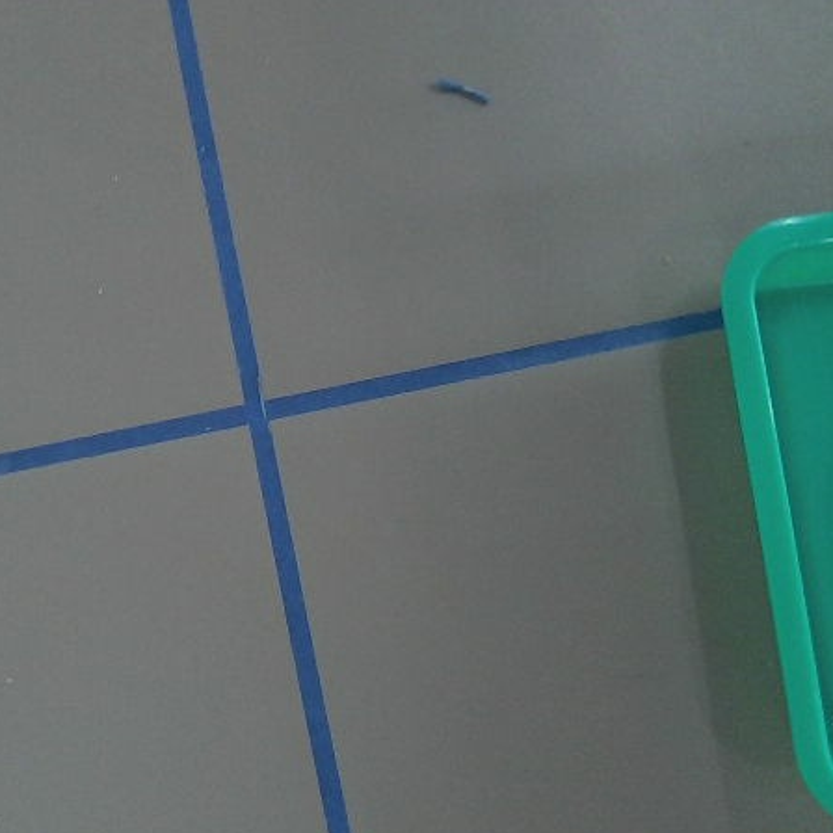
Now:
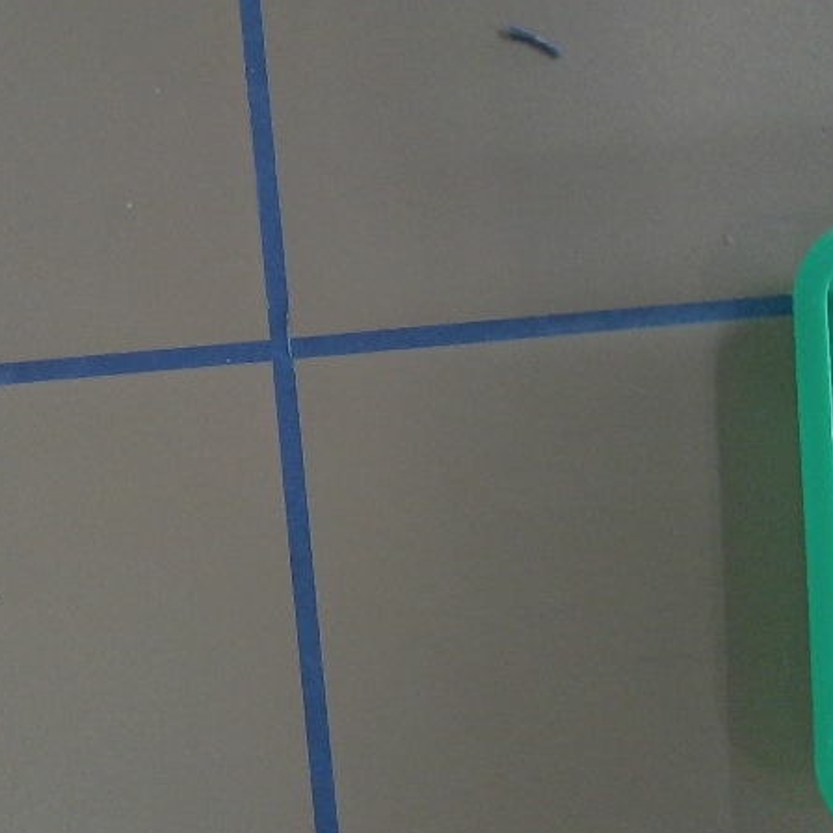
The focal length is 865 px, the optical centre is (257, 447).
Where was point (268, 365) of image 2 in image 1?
[245, 429]
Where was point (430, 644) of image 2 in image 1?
[425, 675]
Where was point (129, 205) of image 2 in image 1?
[100, 291]
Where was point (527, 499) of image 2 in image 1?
[502, 528]
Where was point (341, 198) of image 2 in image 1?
[297, 262]
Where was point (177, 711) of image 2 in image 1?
[194, 763]
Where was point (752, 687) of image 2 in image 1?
[736, 684]
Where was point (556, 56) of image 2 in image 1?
[486, 103]
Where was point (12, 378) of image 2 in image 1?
[7, 465]
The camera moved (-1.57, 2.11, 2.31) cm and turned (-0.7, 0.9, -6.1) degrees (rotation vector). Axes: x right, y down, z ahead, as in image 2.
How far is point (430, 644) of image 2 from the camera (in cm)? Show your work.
Match in image 1: (425, 675)
Lens distortion: small
Corrected for the turn = (425, 675) rotated by (0.7, -0.9, 6.1) degrees = (386, 679)
Disparity in x = 386 - 430 = -44 px
Pixels from centre = 386 - 257 = 129 px
Depth = (focal length * move right - pixels from centre * move ahead) / disparity = (865 * (-1.57) - 129 * 2.31) / (-44) = (-1358.05 - 297.99) / (-44) = -1656.04 / (-44) = 37.6 cm
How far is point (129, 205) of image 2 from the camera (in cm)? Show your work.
Match in image 1: (100, 291)
Lens distortion: small
Corrected for the turn = (100, 291) rotated by (0.7, -0.9, 6.1) degrees = (104, 263)
Disparity in y = 263 - 205 = 58 px
Pixels from centre = 263 - 447 = -184 px
Depth = (focal length * move down - pixels from centre * move ahead) / disparity = (865 * 2.11 - (-184) * 2.31) / 58 = (1825.15 - (-425.04)) / 58 = 2250.19 / 58 = 38.8 cm
